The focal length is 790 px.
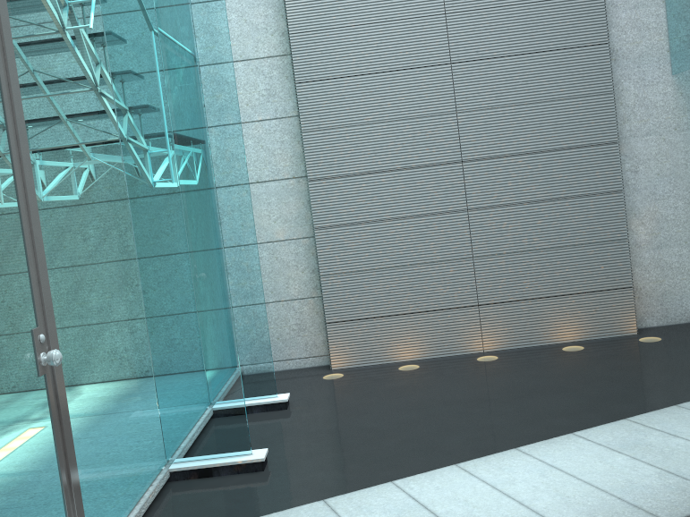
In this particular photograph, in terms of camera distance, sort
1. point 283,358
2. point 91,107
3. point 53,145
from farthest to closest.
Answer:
point 283,358 → point 91,107 → point 53,145

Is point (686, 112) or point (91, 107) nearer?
point (91, 107)

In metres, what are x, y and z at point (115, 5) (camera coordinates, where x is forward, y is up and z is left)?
(3.33, 1.06, 0.97)

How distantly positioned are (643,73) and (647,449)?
3001 mm

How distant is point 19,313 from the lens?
2.28 meters

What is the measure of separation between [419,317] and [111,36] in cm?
267

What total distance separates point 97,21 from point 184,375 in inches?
60.3

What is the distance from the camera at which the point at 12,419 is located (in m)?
2.18

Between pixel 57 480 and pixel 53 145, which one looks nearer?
pixel 57 480

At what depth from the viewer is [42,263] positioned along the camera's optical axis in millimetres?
2450

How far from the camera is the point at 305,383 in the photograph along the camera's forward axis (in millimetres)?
4922

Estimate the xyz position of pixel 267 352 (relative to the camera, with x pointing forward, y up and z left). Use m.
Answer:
(4.40, -0.52, 0.43)

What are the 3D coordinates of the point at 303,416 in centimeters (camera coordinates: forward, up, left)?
(420, -83, 22)

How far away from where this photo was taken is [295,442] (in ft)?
12.4

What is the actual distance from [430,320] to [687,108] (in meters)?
2.18

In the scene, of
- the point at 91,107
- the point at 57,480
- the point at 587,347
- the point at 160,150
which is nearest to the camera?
the point at 57,480

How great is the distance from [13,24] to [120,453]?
1.54 meters

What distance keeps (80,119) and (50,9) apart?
399mm

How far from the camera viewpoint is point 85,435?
104 inches

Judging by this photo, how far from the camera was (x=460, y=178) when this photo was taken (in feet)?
16.5

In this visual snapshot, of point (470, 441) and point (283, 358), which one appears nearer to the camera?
point (470, 441)

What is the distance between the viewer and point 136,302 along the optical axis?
3.35 meters

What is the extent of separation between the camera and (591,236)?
16.6 feet
